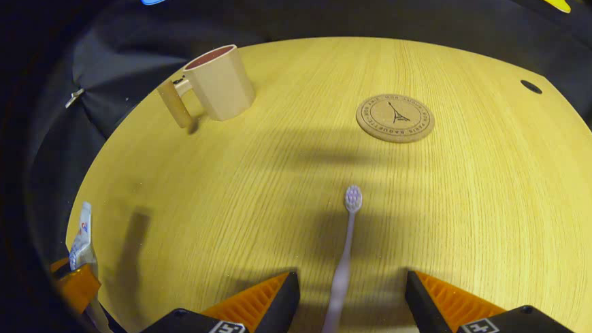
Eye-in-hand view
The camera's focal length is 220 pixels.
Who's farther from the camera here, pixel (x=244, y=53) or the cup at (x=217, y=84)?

pixel (x=244, y=53)

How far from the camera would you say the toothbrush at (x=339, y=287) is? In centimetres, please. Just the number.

13.8

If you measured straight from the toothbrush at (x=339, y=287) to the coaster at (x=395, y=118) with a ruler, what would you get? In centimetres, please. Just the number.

20.7

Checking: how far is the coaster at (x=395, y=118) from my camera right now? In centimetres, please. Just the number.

22.7

